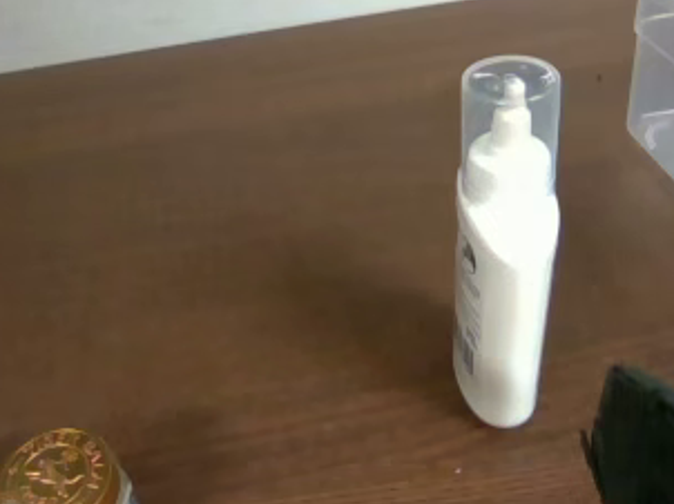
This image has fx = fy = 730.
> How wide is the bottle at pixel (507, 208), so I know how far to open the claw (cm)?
approximately 2.9cm
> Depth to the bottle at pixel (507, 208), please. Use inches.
approximately 8.9in
